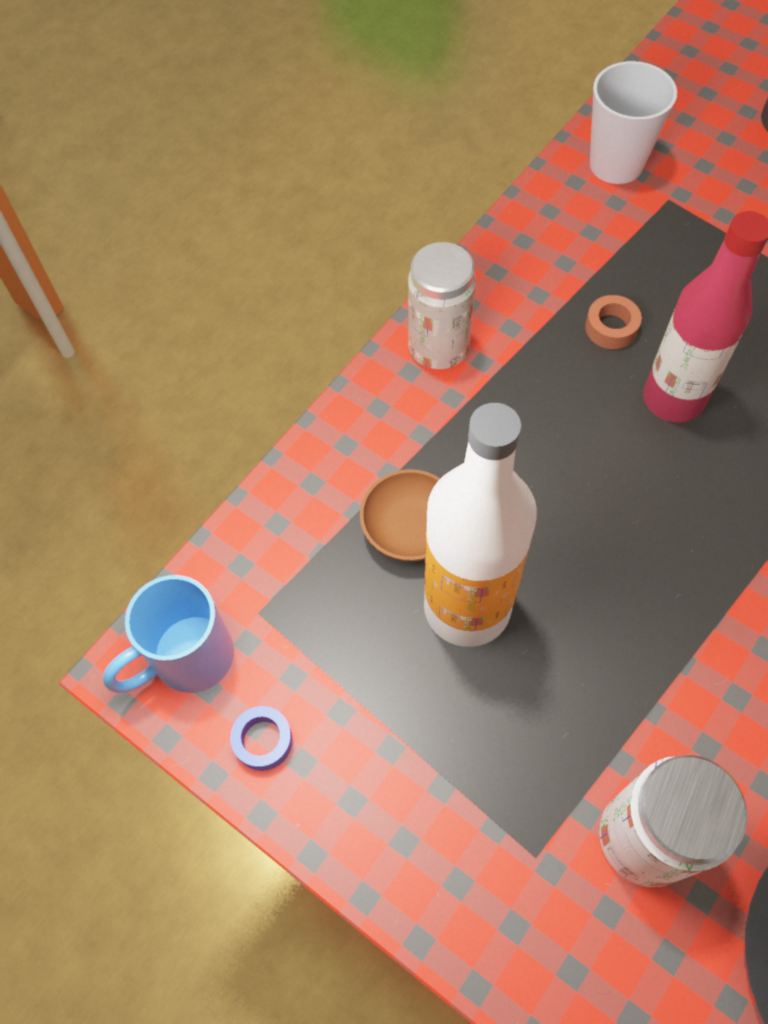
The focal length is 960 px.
The distance between the lens and the surface at [393, 86] is 2412 millimeters.
The photo places the surface at [330, 984] at a depth of 1518 millimeters.
The range from the camera to the bottle at pixel [478, 534] is 636 millimeters.
Of the surface at [679, 808] and the cup at pixel [623, 134], nearest the camera position is the surface at [679, 808].
